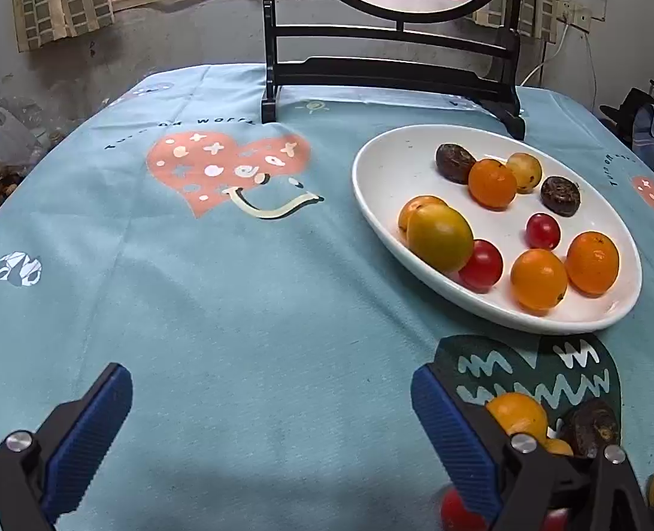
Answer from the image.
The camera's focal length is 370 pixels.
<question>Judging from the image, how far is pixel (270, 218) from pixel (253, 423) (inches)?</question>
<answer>6.1 inches.</answer>
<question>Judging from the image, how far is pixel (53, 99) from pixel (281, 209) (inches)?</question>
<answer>49.2 inches.</answer>
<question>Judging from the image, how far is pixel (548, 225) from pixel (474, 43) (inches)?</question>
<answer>12.9 inches.</answer>
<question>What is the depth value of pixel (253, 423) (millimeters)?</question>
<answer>162 millimeters.</answer>
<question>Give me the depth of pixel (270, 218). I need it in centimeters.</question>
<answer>26.9 centimeters.</answer>
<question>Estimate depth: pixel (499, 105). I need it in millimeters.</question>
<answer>476 millimeters.</answer>
